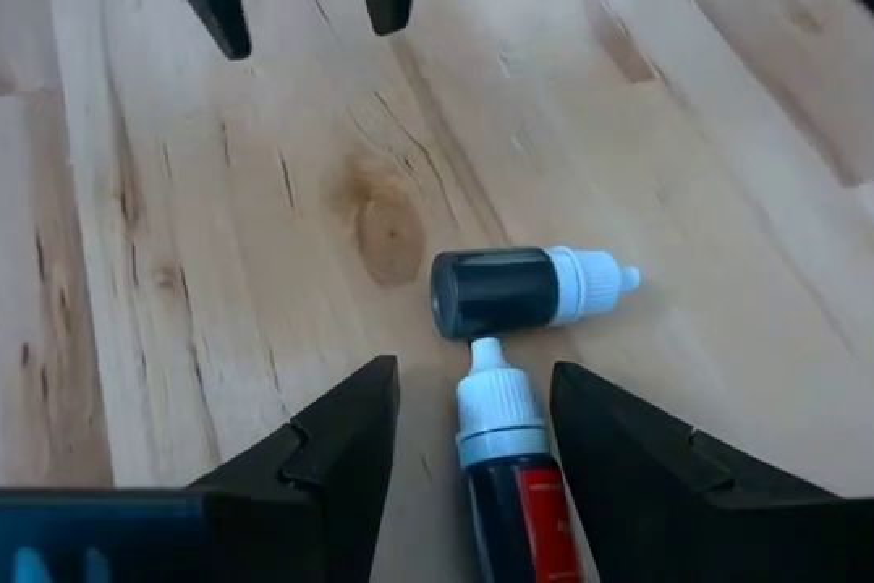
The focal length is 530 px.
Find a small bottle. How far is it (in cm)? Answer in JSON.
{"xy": [509, 467], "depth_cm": 9.0}
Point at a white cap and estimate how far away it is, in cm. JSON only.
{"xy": [596, 280], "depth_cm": 11.3}
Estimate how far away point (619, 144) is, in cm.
15.4
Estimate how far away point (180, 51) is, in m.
0.135
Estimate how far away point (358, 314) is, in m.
0.113
